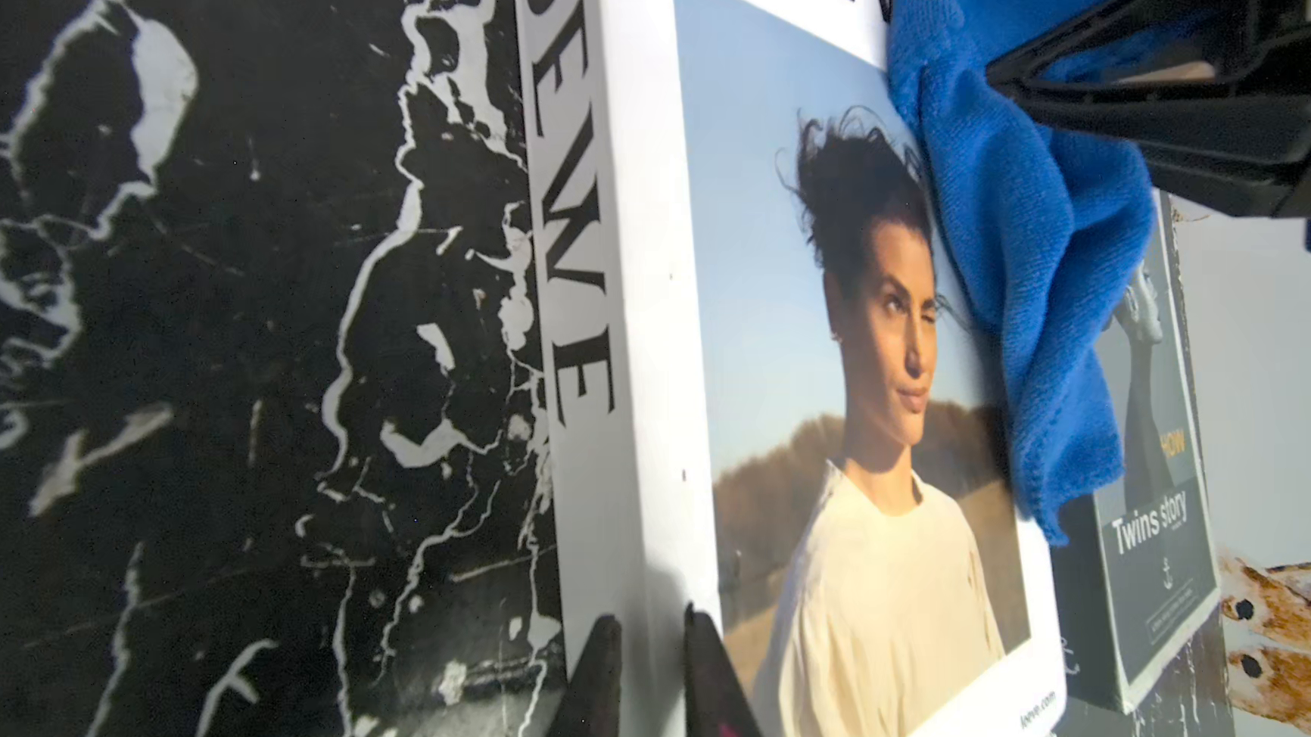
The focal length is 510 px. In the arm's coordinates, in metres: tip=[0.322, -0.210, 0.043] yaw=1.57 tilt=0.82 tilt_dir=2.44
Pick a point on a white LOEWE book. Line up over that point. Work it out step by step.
White LOEWE book: pixel (777, 398)
Going straight down, the gripper lands at: (657, 642)
Gap right in the image ≈ 0.035 m
Gap up in the image ≈ 0.044 m
Image right, in the arm's axes = (cos(yaw), sin(yaw)) = (cos(1.57), sin(1.57)) = (0.001, 1.000)
Image up, in the arm's axes = (-sin(yaw), cos(yaw)) = (-1.000, 0.001)
Move = gap right × image right + gap up × image up = 0.035 × (0.001, 1.000) + 0.044 × (-1.000, 0.001) = (-0.044, 0.035) m
Goal = tip + move = (0.322, -0.210) + (-0.044, 0.035) = (0.278, -0.175) m
Length of the move = √((-0.044)² + 0.035²) = 0.056 m
Already lined up (within 0.02 m)? 0.056 ≥ 0.02, so no
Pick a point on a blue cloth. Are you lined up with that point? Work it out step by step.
Blue cloth: pixel (1044, 200)
Going straight down, the gripper lands at: (657, 642)
Gap right in the image ≈ 0.127 m
Gap up in the image ≈ 0.101 m
Image right, in the arm's axes = (cos(yaw), sin(yaw)) = (cos(1.57), sin(1.57)) = (0.001, 1.000)
Image up, in the arm's axes = (-sin(yaw), cos(yaw)) = (-1.000, 0.001)
Move = gap right × image right + gap up × image up = 0.127 × (0.001, 1.000) + 0.101 × (-1.000, 0.001) = (-0.101, 0.127) m
Goal = tip + move = (0.322, -0.210) + (-0.101, 0.127) = (0.221, -0.083) m
Length of the move = √((-0.101)² + 0.127²) = 0.162 m
Lined up (within 0.02 m)? 0.162 ≥ 0.02, so no
